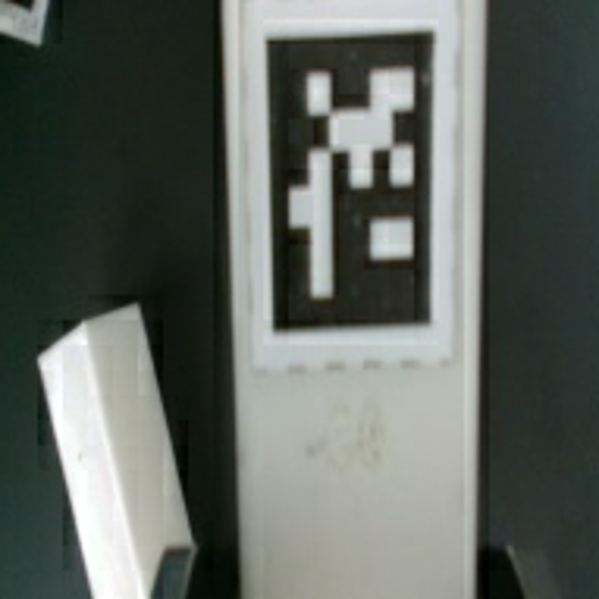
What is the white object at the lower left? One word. Block
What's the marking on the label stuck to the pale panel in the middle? It's a black rectangle with a blocky white pixel pattern, like a fiducial marker.
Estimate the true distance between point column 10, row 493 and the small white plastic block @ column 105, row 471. 8.0 cm
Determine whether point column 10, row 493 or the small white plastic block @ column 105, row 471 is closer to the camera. the small white plastic block @ column 105, row 471
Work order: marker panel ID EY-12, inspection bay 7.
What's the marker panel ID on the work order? The marker panel ID is EY-12.
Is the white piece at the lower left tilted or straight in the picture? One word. Tilted
